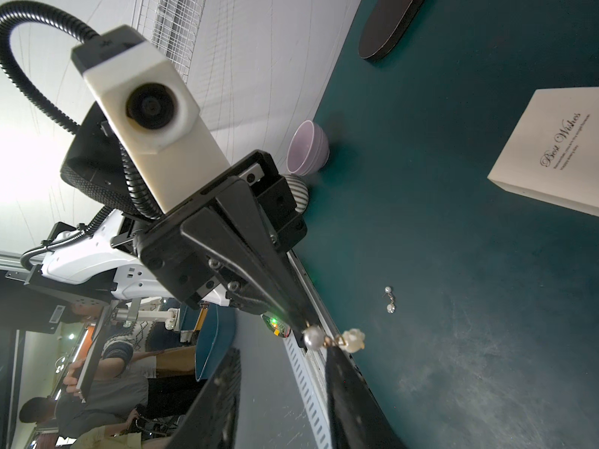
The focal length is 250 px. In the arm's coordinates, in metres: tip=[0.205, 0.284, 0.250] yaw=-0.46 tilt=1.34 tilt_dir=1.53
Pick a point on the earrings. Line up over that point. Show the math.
Earrings: pixel (314, 337)
Where the gripper would land: (546, 394)
Gap right in the picture: about 0.012 m (measured parallel to the ground, though from here the point appears left of the landing spot)
Gap up in the picture: about 0.008 m
Picture right, in the arm's axes = (cos(yaw), sin(yaw)) = (cos(-0.46), sin(-0.46)) = (0.896, -0.444)
Picture up, in the arm's axes = (-sin(yaw), cos(yaw)) = (0.444, 0.896)
Move = gap right * picture right + gap up * picture up = 0.012 * (0.896, -0.444) + 0.008 * (0.444, 0.896) = (0.014, 0.002) m
Goal = tip + move = (0.205, 0.284) + (0.014, 0.002) = (0.219, 0.286) m
Length of the move = sqrt(0.014^2 + 0.002^2) = 0.014 m
Lined up to begin with (within 0.02 m)? 0.014 < 0.02, so yes
